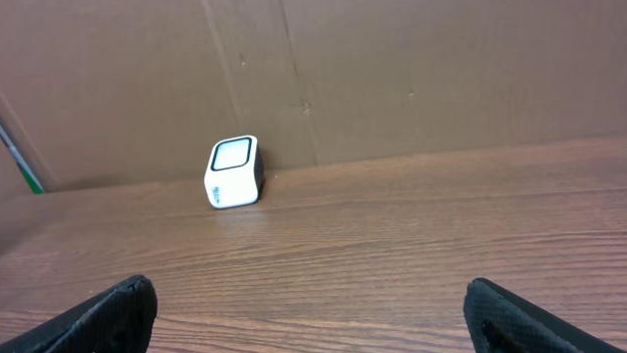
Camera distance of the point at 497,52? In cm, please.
50.5

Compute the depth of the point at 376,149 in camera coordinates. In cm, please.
62.1

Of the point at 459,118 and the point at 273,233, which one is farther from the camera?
point at 459,118

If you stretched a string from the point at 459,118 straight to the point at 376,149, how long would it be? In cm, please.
15.4

